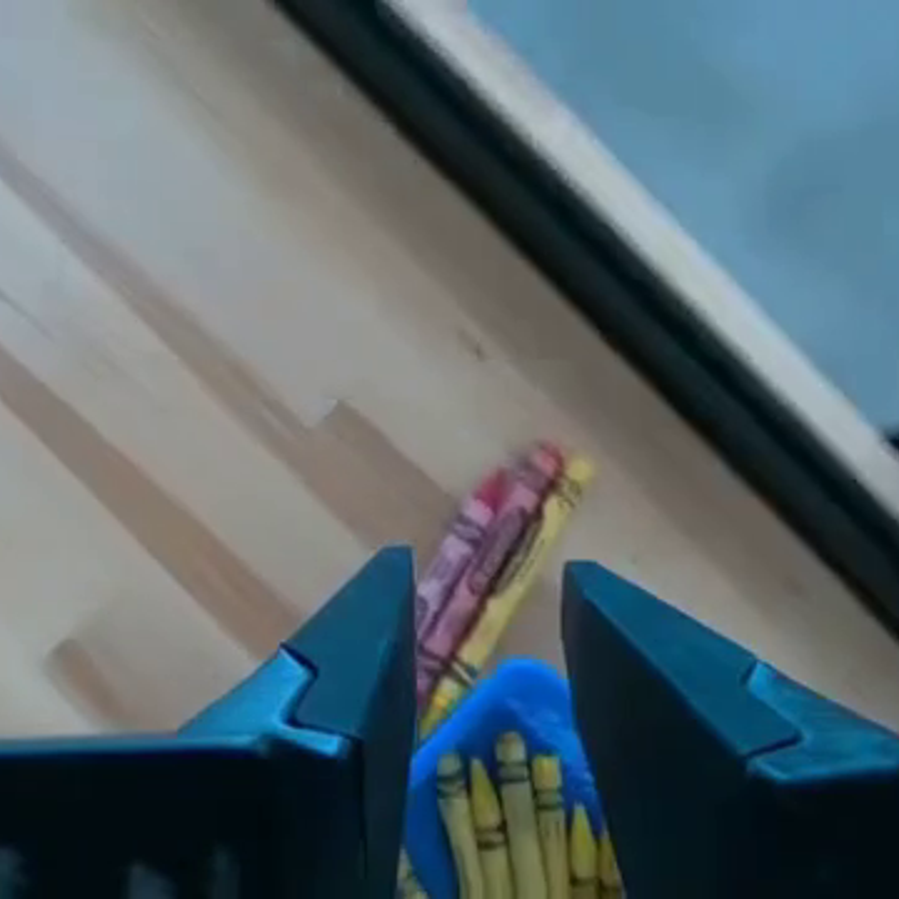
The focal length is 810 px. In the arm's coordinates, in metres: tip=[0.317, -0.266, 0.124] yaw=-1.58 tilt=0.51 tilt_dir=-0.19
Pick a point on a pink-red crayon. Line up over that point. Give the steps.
Pink-red crayon: pixel (535, 470)
Where the gripper would land: (423, 577)
Offset right in the picture ≈ 0.034 m
Offset up in the picture ≈ 0.031 m
Picture right, in the arm's axes = (cos(yaw), sin(yaw)) = (cos(-1.58), sin(-1.58)) = (-0.009, -1.000)
Picture up, in the arm's axes = (-sin(yaw), cos(yaw)) = (1.000, -0.009)
Move = offset right × picture right + offset up × picture up = 0.034 × (-0.009, -1.000) + 0.031 × (1.000, -0.009) = (0.031, -0.034) m
Target = tip + move = (0.317, -0.266) + (0.031, -0.034) = (0.348, -0.300) m
Length of the move = √(0.031² + (-0.034)²) = 0.046 m
Lined up to begin with (within 0.02 m)? 0.046 ≥ 0.02, so no
